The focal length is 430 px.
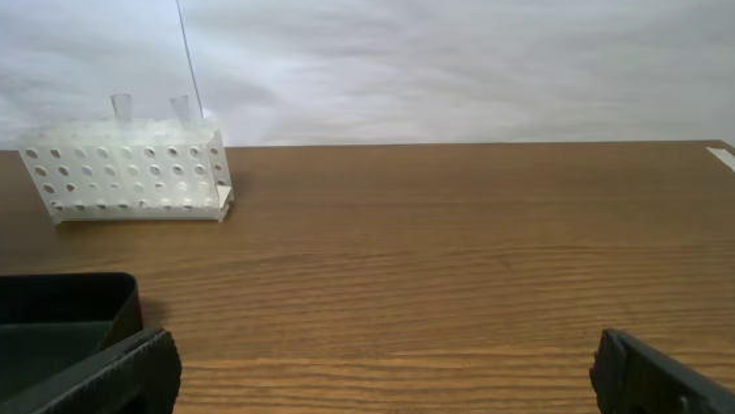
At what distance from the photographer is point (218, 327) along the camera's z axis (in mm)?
328

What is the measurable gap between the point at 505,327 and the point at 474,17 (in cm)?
40.3

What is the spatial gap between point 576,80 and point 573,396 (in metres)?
0.47

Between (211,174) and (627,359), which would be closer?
(627,359)

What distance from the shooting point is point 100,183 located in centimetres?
44.1

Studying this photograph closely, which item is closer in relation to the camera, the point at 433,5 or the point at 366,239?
the point at 366,239

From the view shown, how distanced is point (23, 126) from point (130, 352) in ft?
2.27

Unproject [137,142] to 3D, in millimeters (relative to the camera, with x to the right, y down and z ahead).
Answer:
(-219, -61, 420)

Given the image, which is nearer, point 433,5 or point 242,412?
point 242,412

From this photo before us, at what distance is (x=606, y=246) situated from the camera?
1.347 ft

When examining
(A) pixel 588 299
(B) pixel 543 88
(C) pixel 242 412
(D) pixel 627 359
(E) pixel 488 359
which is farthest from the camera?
(B) pixel 543 88

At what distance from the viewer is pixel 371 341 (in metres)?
0.31

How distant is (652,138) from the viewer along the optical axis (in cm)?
64.0

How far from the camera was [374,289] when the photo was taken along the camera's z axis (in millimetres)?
362

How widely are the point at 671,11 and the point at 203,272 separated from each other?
2.124 ft

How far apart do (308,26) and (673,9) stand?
474 millimetres

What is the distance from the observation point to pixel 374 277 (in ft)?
1.23

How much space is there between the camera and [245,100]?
0.60m

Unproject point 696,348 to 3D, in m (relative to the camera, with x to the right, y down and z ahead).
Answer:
(0.242, 0.105, 0.299)

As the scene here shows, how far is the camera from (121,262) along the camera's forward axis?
40.1 cm

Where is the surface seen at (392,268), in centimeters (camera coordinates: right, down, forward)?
(2.3, 5.6, 38.7)

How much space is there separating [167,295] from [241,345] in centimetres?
9.2

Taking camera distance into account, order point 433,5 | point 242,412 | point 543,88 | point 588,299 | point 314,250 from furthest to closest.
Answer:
point 543,88 → point 433,5 → point 314,250 → point 588,299 → point 242,412
